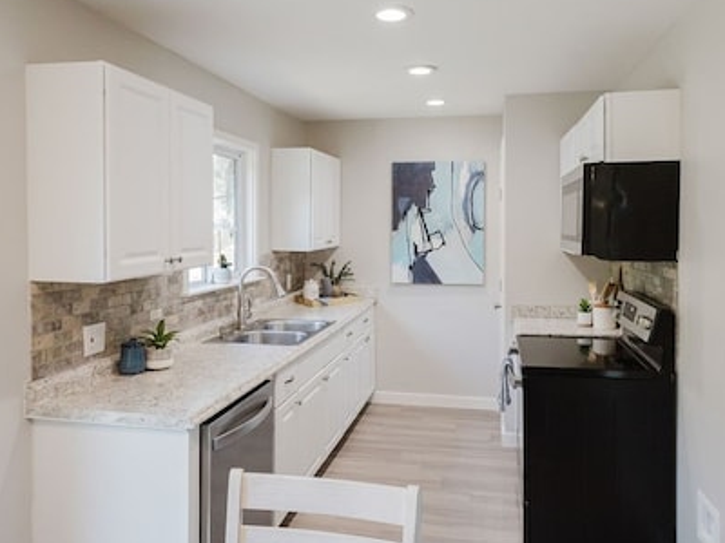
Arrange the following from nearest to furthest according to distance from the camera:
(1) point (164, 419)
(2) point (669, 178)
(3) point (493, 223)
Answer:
1. (1) point (164, 419)
2. (2) point (669, 178)
3. (3) point (493, 223)

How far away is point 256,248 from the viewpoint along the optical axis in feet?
13.7

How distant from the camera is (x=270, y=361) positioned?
2769mm

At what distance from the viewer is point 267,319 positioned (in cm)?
403

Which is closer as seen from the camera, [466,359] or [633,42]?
[633,42]

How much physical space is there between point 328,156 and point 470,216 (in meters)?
1.28

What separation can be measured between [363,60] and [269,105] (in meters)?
1.40

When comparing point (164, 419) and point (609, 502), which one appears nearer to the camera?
point (164, 419)

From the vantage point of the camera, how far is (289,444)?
2.99 metres

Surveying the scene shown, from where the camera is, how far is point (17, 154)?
206 centimetres

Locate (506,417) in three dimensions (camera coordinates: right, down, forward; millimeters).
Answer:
(1030, 1033, 4138)

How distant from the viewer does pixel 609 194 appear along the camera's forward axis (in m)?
2.47

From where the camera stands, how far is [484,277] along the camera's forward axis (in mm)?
4840

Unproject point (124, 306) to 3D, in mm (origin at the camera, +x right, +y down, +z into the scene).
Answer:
(-1075, 156, 2683)

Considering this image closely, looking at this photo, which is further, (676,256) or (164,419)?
(676,256)

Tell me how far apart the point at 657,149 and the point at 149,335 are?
2.44m

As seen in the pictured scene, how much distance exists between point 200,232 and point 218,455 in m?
1.07

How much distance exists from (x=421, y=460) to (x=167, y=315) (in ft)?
6.35

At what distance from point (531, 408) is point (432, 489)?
1.13 meters

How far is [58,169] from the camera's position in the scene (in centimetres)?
209

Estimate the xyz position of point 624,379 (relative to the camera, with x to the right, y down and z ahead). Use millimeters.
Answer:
(1173, 480, 2570)

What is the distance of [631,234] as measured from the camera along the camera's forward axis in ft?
8.13

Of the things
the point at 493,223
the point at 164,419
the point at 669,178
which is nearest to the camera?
the point at 164,419
